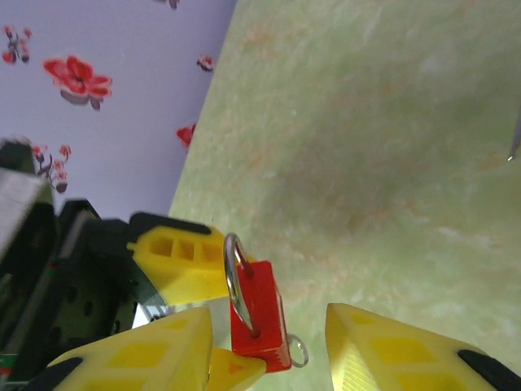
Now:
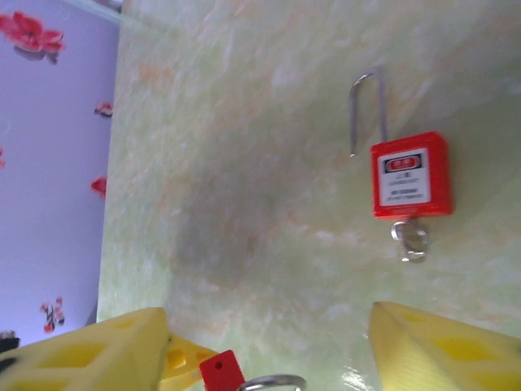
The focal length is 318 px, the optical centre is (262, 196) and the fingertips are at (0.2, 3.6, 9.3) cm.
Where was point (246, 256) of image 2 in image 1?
[345, 233]
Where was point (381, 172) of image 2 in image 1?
out of view
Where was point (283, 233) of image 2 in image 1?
[397, 220]
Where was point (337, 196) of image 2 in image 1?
[475, 197]
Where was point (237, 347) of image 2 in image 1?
[311, 316]
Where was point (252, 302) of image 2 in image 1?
[341, 278]
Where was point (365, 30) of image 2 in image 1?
out of view
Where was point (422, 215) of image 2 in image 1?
out of view
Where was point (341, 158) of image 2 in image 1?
[492, 160]
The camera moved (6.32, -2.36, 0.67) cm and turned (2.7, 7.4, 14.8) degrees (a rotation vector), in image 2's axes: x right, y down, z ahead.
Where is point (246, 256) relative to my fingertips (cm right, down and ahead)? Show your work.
Match in image 1: (345, 233)
Lens distortion: small
With the camera's turn undone = (345, 233) rotated by (-2.7, -7.4, -14.8) degrees = (311, 230)
Disparity in x = 311 - 246 = 65 px
Pixels from centre = 311 - 262 = 49 px
Depth = (focal length * move right - pixels from centre * move ahead) / disparity = (318 * 6.32 - 49 * 0.67) / 65 = (2009.76 - 32.83) / 65 = 1976.93 / 65 = 30.4 cm
Right of the camera = (x - centre x) * depth / focal length = (246 - 262) * 30.4 / 318 = -1.5 cm
Down from the camera = (y - centre y) * depth / focal length = (256 - 196) * 30.4 / 318 = 5.7 cm
Offset = (right, down, depth) - fingertips = (-1.5, 5.7, 30.4) - (0.2, 3.6, 9.3) = (-1.7, 2.1, 21.1) cm
Between the fingers? no
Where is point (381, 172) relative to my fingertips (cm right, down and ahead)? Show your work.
Match in image 1: out of view, so can't triangulate
Depth by eye ≈ 18.9 cm
Right of the camera = (x - centre x) * depth / focal length = (381 - 262) * 18.9 / 318 = 7.1 cm
Down from the camera = (y - centre y) * depth / focal length = (172 - 196) * 18.9 / 318 = -1.4 cm
Offset = (right, down, depth) - fingertips = (7.1, -1.4, 18.9) - (0.2, 3.6, 9.3) = (6.9, -5.0, 9.6) cm
Between the fingers? no
